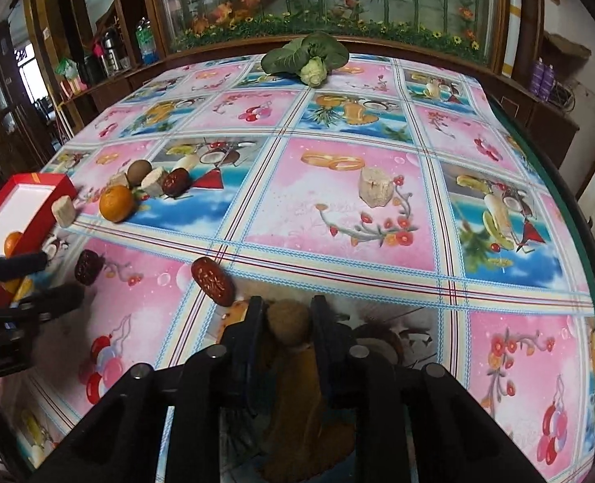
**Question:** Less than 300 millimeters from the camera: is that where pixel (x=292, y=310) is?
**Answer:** Yep

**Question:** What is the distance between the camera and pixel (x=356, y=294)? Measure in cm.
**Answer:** Roughly 13.3 centimeters

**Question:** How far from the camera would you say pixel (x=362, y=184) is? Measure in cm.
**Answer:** Roughly 16.8 centimeters

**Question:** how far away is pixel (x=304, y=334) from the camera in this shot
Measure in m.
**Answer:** Roughly 0.110 meters

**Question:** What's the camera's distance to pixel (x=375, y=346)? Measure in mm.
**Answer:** Roughly 114 millimeters

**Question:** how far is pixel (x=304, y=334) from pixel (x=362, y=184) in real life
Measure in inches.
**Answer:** Roughly 4.3 inches

